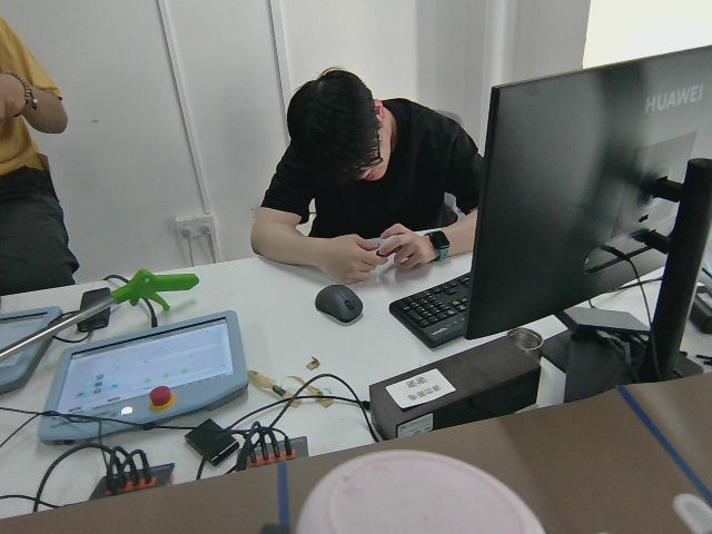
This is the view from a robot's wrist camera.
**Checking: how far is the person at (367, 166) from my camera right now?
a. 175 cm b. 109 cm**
b

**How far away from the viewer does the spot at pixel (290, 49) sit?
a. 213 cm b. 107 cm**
a

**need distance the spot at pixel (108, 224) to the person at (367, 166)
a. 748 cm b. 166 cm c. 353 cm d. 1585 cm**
b

